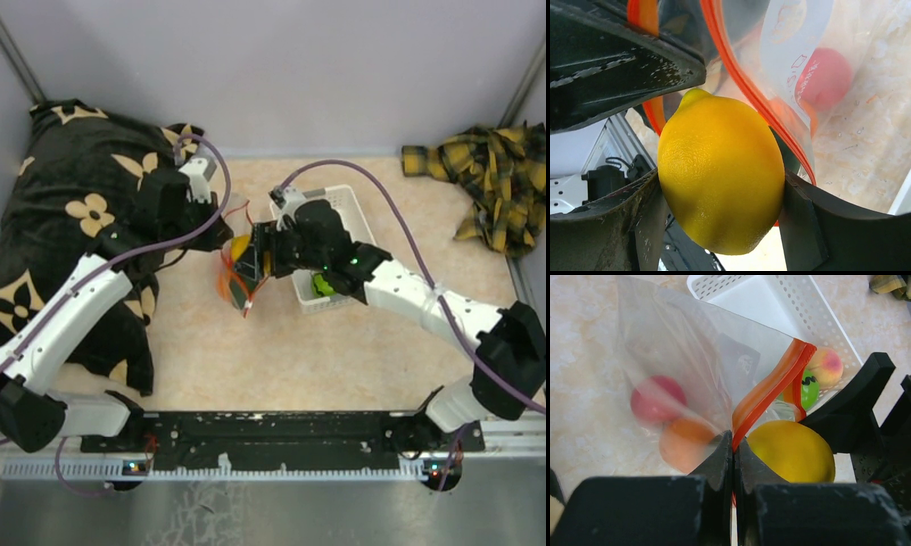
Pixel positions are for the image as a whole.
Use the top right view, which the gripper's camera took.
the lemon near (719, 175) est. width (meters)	0.062
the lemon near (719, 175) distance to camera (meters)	0.091
